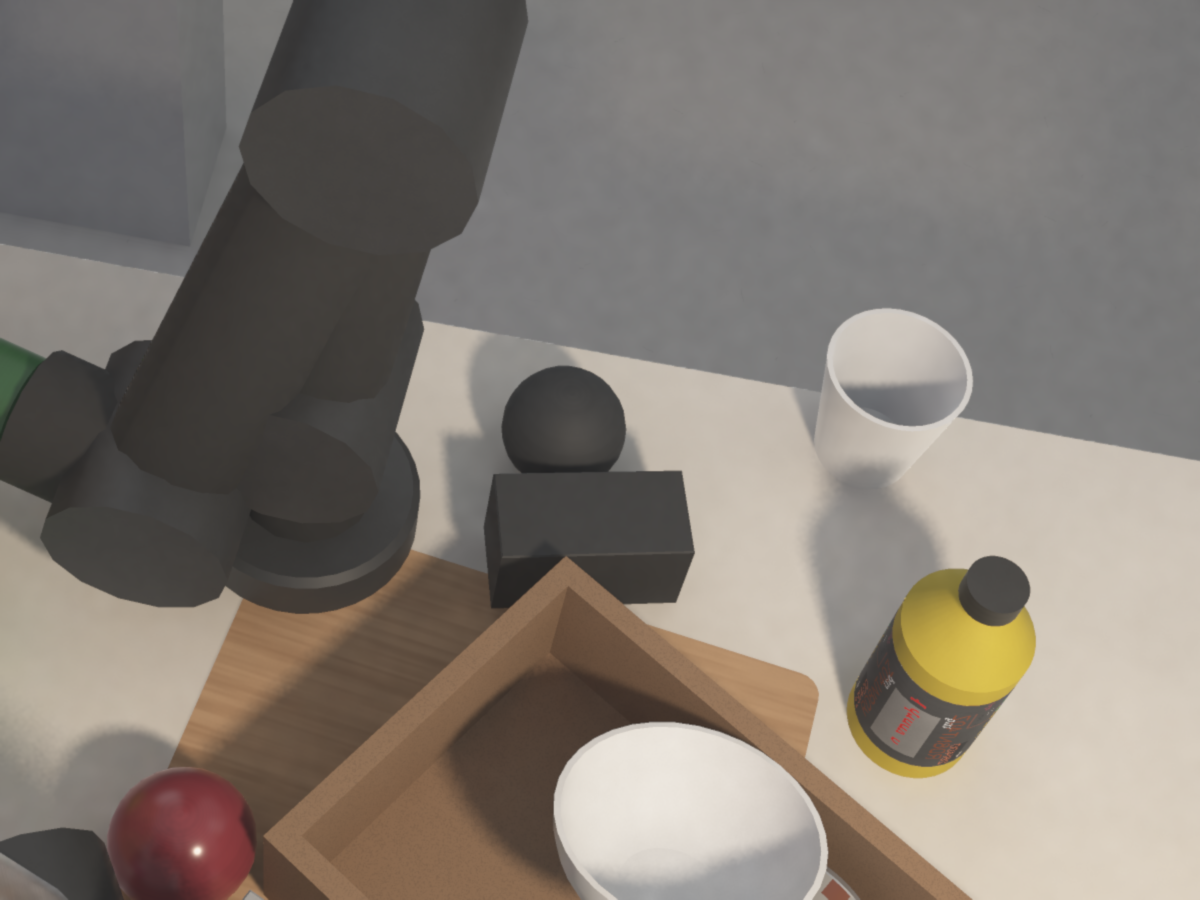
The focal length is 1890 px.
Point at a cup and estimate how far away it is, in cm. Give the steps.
Position in the image: (890, 387)
Edges: (819, 457), (940, 326)
Size in the image = sqrt((940 - 819)^2 + (457 - 326)^2) = 178 px
Physical size ≈ 9.8 cm
Distance = focal length * physical size / size in the image = 1890 * 9.8 / 178 = 104.1 cm
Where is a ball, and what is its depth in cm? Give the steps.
Position in the image: (563, 423)
Edges: (502, 419), (624, 419)
Size in the image = 624 - 502 = 122 px
Physical size ≈ 6.4 cm
Distance = focal length * physical size / size in the image = 1890 * 6.4 / 122 = 99.1 cm
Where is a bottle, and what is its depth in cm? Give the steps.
Position in the image: (943, 667)
Edges: (888, 625), (1003, 702)
Size in the image = sqrt((1003 - 888)^2 + (702 - 625)^2) = 138 px
Physical size ≈ 6.4 cm
Distance = focal length * physical size / size in the image = 1890 * 6.4 / 138 = 87.7 cm
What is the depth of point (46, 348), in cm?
103.3
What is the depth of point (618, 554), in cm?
95.1
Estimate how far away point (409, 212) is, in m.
0.703
